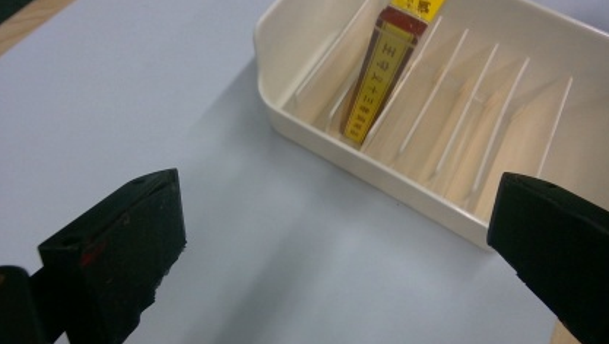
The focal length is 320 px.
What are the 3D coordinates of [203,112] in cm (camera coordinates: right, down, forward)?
(-8.7, -5.1, 27.5)

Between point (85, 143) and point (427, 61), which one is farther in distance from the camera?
point (427, 61)

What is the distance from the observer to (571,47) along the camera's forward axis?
21.4 cm

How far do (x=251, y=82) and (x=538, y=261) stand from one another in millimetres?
259

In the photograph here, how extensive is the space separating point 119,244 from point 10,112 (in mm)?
300

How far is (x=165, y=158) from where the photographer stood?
25.8 centimetres

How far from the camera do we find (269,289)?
223 mm

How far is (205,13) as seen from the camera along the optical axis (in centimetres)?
31.7

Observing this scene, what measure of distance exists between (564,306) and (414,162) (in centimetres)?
19.7

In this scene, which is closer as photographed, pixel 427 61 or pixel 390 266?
pixel 390 266

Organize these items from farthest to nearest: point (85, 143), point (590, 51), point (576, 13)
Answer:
point (576, 13) > point (85, 143) > point (590, 51)

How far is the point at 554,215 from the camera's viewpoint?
0.07 meters

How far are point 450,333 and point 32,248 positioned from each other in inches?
11.89

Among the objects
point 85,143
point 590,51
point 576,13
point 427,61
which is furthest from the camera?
point 576,13

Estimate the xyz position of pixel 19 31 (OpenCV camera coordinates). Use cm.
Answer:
(-28.7, -14.2, 32.1)

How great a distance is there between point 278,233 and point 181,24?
0.754 ft

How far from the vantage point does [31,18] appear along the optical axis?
0.33 meters

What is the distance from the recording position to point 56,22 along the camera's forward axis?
0.31 meters

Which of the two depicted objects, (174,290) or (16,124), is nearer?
(174,290)

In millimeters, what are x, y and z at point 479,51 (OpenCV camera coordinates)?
(140, -96, 250)

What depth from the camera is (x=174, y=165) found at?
25.6 cm

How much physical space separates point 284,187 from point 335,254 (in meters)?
0.07

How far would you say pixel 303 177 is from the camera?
0.26 meters
